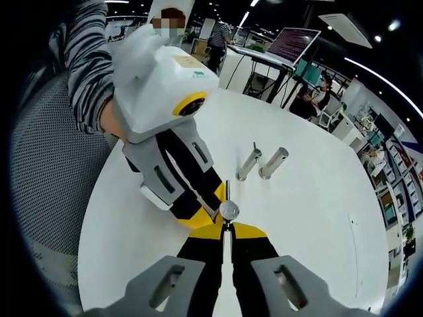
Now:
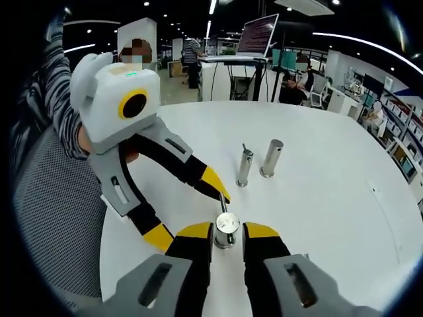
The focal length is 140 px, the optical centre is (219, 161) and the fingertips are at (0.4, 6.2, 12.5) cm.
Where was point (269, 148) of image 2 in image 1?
[275, 154]
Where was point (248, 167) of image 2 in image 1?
[253, 165]
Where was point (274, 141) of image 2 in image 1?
[281, 149]
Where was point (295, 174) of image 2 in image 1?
[289, 184]
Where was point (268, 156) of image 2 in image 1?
[271, 160]
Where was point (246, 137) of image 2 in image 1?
[257, 136]
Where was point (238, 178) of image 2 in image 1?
[239, 172]
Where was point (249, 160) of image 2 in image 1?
[256, 159]
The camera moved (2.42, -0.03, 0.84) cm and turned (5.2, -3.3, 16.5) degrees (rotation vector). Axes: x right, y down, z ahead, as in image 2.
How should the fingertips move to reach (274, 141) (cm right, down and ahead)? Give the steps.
Same point in image 1: (281, 149)
Lens distortion: too large to triangulate
Depth ≈ 19.2 cm
Right of the camera ≈ 8.0 cm
Down from the camera ≈ -2.9 cm
From the fingertips = (right, down, depth) - fingertips = (8.0, -2.9, 19.2) - (0.4, 6.2, 12.5) = (7.6, -9.1, 6.7) cm
If I closed now, would that point be between the fingertips? no
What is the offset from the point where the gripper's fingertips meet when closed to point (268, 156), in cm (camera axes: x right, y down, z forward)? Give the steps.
Same point in image 1: (271, 160)
Lens distortion: too large to triangulate
Depth ≈ 20.5 cm
Right of the camera = (x - centre x) × depth / focal length = (268 - 219) × 20.5 / 140 = 7.2 cm
Down from the camera = (y - centre y) × depth / focal length = (156 - 161) × 20.5 / 140 = -0.7 cm
From the fingertips = (right, down, depth) - fingertips = (7.2, -0.7, 20.5) - (0.4, 6.2, 12.5) = (6.8, -6.9, 8.0) cm
If I closed now, would that point be between the fingertips? no
